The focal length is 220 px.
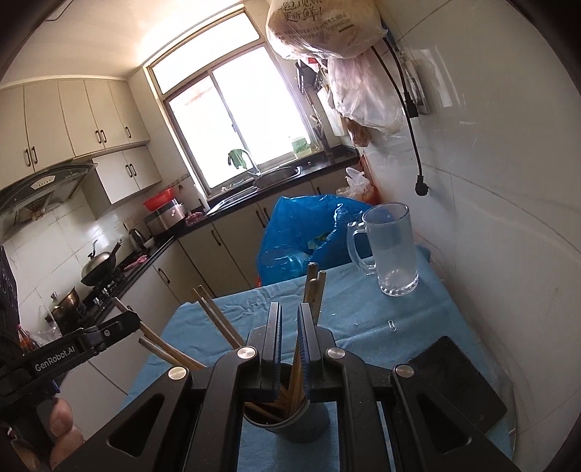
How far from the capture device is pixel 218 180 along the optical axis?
203.9 cm

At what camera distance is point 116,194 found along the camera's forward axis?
1.327m

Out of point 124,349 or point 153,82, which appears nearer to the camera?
point 124,349

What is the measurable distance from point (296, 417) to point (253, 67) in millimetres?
2210

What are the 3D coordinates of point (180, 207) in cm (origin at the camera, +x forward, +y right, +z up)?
(163.0, -85.4, 35.5)

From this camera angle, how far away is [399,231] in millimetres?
306

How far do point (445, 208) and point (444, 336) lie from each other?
1.071 feet

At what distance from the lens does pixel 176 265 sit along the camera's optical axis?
1.518 m

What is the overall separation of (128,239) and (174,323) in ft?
5.232

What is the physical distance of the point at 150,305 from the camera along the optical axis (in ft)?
3.828

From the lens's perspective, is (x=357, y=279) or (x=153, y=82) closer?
(x=357, y=279)

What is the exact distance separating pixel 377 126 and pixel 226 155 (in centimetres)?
176.3

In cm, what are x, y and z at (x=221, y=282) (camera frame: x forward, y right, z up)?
(178.0, -53.8, -25.7)

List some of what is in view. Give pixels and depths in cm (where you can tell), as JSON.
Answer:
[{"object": "chopstick", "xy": [314, 287]}, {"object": "paper clip", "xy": [391, 324], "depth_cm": 32.0}, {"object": "empty glass mug", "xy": [392, 250]}]

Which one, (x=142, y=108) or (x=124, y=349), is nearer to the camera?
(x=124, y=349)

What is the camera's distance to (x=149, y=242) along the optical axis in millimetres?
1612

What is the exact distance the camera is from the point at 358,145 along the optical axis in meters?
0.854

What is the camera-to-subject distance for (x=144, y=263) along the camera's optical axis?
121.3 centimetres
